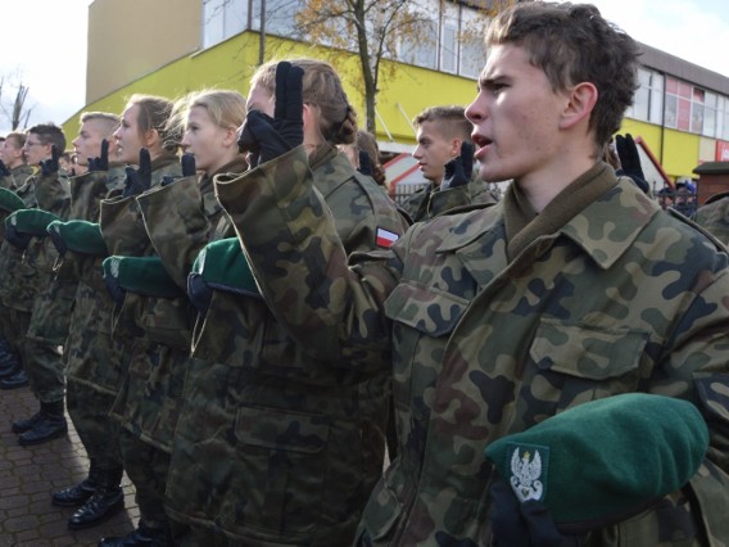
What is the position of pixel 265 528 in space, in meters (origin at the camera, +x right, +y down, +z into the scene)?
(-0.31, 0.79, 2.12)

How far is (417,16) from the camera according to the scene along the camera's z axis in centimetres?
1667

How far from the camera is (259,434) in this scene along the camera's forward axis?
2130mm

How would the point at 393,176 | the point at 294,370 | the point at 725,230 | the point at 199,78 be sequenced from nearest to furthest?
1. the point at 294,370
2. the point at 725,230
3. the point at 393,176
4. the point at 199,78

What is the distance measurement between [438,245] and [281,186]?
1.32 feet

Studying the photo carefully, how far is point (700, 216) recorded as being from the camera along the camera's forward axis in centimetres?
295

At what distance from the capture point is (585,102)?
152 centimetres

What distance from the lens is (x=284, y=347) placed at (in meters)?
2.07

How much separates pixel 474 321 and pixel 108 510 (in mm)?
3136

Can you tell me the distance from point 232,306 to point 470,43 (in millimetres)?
17165

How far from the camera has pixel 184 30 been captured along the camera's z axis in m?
22.3

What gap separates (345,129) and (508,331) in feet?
4.37

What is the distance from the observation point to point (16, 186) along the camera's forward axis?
746 cm

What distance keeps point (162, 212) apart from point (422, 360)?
5.17 ft

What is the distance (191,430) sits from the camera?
2300mm

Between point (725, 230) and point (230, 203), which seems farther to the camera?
point (725, 230)

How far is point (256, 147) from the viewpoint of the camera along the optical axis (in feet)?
5.61

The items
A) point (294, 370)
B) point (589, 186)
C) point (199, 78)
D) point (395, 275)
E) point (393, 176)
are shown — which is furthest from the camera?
point (199, 78)

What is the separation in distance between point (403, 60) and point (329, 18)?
457cm

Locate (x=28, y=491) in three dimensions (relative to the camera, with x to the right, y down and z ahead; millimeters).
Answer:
(-2044, 1325, 4121)

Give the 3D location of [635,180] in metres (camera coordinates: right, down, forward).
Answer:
(0.88, -0.30, 2.21)

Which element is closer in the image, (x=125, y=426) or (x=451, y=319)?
(x=451, y=319)

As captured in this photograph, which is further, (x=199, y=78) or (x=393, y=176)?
(x=199, y=78)
